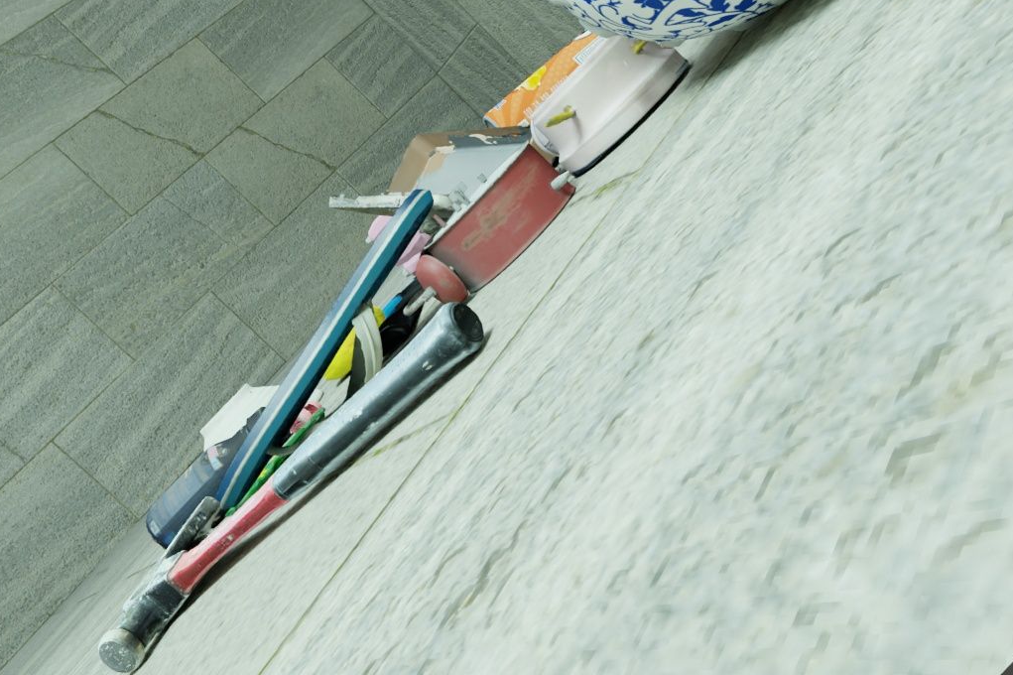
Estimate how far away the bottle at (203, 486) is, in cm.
85.3
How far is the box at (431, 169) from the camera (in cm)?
83.7
